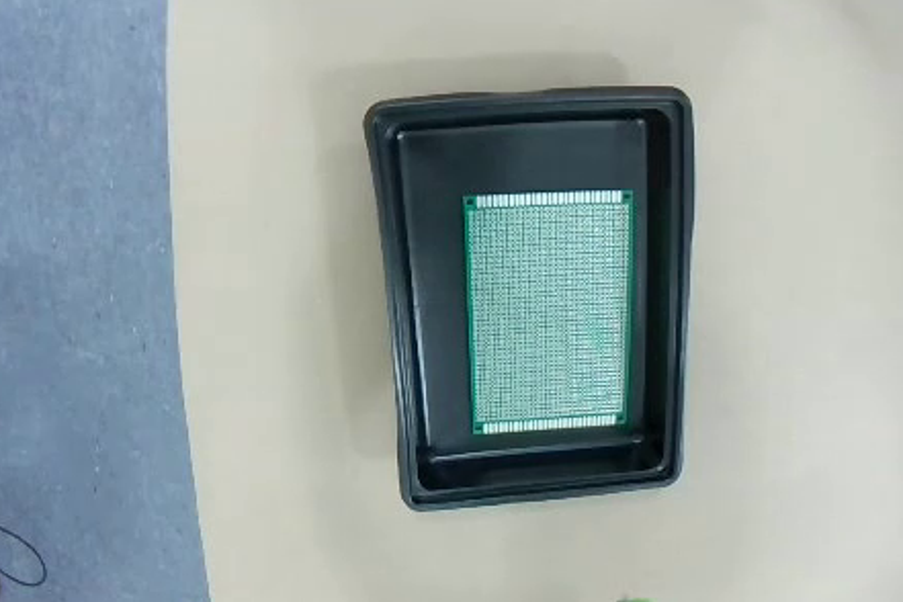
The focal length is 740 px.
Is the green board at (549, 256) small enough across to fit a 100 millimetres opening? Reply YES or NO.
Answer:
YES
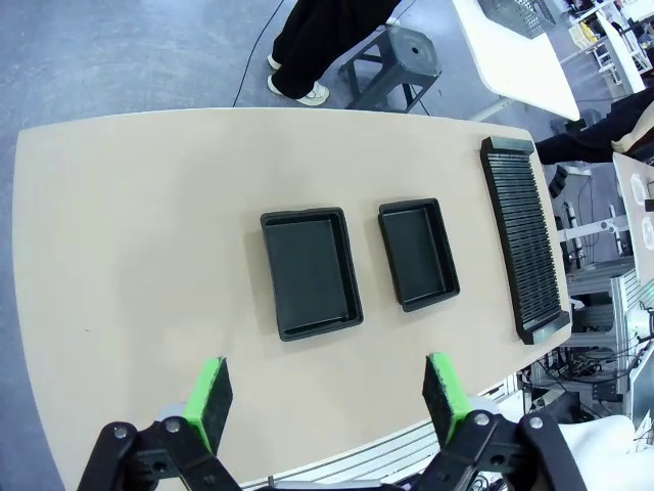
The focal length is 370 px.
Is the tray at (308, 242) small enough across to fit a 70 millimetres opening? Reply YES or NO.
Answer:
NO
